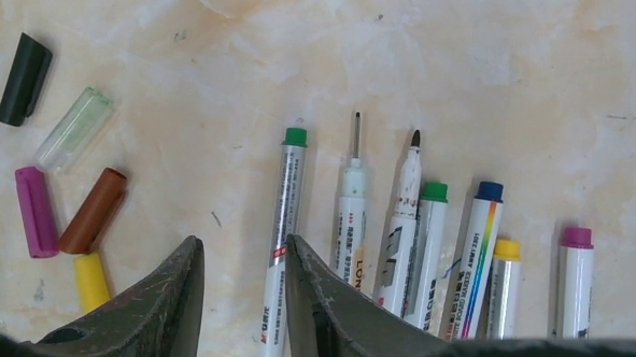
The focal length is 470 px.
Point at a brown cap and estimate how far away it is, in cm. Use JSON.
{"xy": [100, 205], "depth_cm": 20.2}
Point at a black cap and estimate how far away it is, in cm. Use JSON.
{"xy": [33, 55], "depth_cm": 20.7}
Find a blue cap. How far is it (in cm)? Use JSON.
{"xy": [490, 188], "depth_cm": 18.2}
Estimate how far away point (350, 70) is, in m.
0.198
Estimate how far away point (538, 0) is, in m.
0.188
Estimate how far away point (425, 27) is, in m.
0.194
